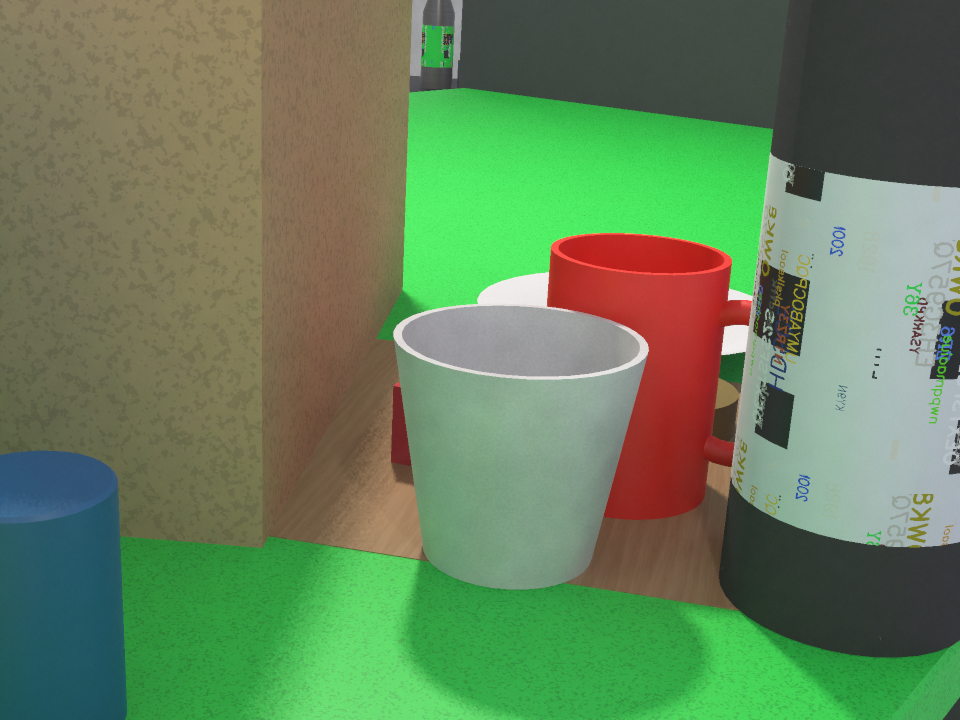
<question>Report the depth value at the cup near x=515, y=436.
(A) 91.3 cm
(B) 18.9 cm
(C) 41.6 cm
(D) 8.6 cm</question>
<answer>(C) 41.6 cm</answer>
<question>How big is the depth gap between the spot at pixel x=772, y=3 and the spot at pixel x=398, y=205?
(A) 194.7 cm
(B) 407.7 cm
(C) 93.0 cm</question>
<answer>(C) 93.0 cm</answer>
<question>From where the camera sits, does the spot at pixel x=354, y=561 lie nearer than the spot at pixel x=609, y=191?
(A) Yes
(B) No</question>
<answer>(A) Yes</answer>
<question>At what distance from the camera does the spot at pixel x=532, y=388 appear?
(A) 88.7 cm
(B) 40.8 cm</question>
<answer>(B) 40.8 cm</answer>
